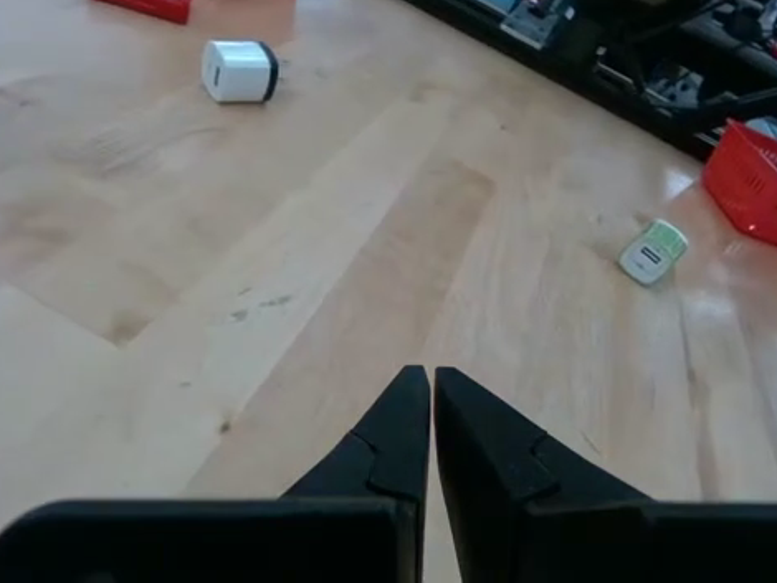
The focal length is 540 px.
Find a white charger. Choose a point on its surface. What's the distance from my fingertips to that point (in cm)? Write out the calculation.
Where the fingertips would meet: at (429, 385), depth ≈ 11.0 cm
White charger: at (240, 65), depth ≈ 29.6 cm
Forward = object depth - fingertip depth = 29.6 - 11.0 = 18.6 cm
Right of the fingertips ≈ -8.7 cm
Down from the fingertips ≈ -14.5 cm
Straight-line distance = sqrt(forward^2 + right^2 + down^2) = sqrt(18.6^2 + (-8.7)^2 + (-14.5)^2) = 25.1 cm
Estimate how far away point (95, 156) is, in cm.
24.2
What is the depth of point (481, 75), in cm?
50.6
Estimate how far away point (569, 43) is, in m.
0.57
